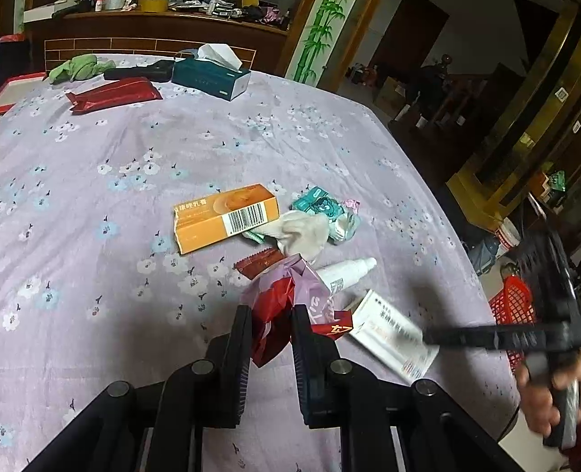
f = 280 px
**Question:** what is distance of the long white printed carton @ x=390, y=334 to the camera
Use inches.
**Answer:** roughly 10 in

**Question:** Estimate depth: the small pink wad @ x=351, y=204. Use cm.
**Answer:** roughly 37 cm

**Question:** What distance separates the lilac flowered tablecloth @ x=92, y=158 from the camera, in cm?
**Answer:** roughly 29 cm

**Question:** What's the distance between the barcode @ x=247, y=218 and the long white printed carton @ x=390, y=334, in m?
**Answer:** roughly 0.19 m

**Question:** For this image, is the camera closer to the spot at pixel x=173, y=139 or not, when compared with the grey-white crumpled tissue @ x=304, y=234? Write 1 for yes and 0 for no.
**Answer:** 0

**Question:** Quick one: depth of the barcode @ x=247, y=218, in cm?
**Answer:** roughly 26 cm

